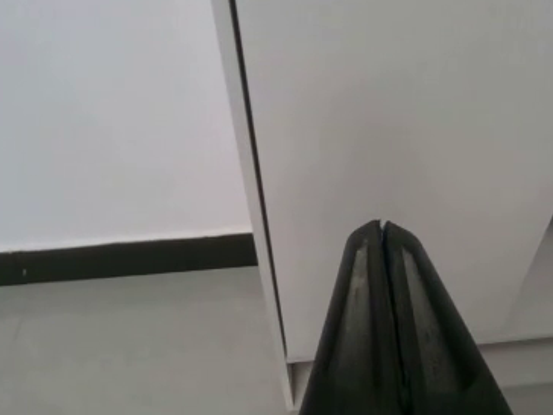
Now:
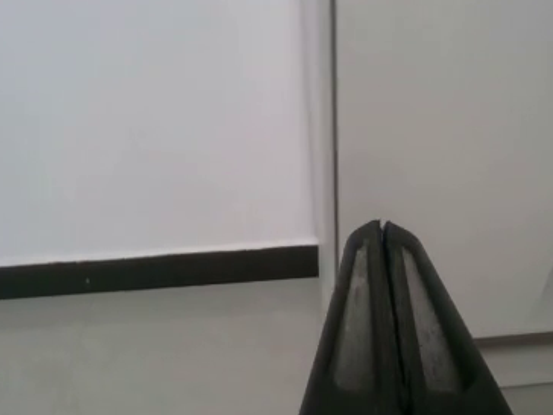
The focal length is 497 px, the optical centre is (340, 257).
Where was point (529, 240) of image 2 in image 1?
[496, 252]
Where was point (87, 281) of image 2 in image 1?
[21, 273]
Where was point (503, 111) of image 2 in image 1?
[460, 109]
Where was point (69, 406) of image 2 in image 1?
out of view
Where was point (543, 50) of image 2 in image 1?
[509, 33]
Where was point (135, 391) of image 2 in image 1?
[72, 396]
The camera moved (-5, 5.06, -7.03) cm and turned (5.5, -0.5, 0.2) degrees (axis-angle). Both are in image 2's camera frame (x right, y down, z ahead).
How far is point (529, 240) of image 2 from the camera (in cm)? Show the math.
Match in image 1: (496, 252)
Lens distortion: small
Without the rotation = (496, 252) rotated by (-5.5, 0.5, -0.2) degrees = (501, 299)
Shift in y = 299 − 240 = 59 px
Pixels from centre = 299 − 257 = 42 px
Depth = (focal length × move down − pixels from centre × move ahead) ÷ shift = (497 × 5.06 − 42 × (-7.03)) ÷ 59 = (2514.82 − (-295.26)) ÷ 59 = 2810.08 ÷ 59 = 47.6 cm
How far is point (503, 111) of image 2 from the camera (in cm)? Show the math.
Match in image 1: (460, 109)
Lens distortion: small
Without the rotation = (460, 109) rotated by (-5.5, 0.5, -0.2) degrees = (461, 159)
Shift in y = 159 − 111 = 48 px
Pixels from centre = 159 − 257 = -98 px
Depth = (focal length × move down − pixels from centre × move ahead) ÷ shift = (497 × 5.06 − (-98) × (-7.03)) ÷ 48 = (2514.82 − 688.94) ÷ 48 = 1825.88 ÷ 48 = 38.0 cm
